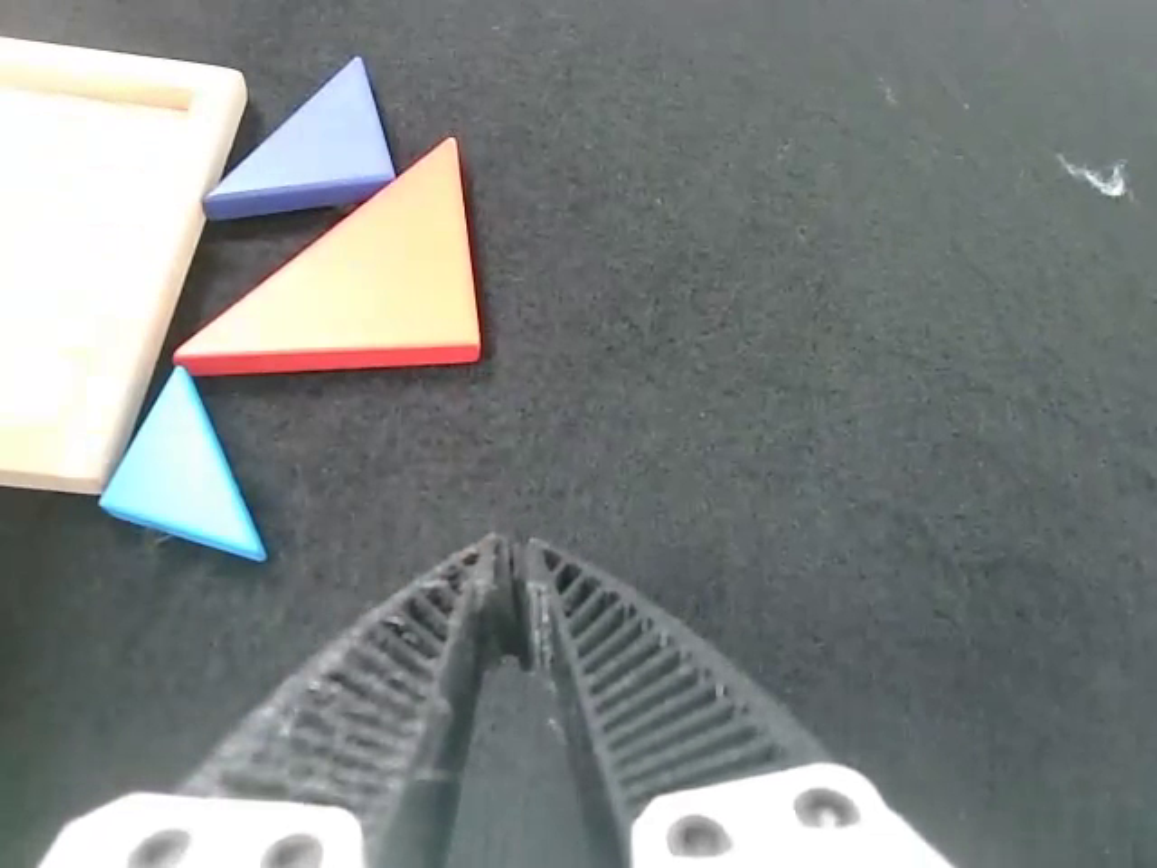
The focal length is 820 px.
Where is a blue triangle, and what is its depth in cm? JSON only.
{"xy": [328, 158], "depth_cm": 20.9}
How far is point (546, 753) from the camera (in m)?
0.159
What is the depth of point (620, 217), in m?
0.221
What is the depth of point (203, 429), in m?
0.173
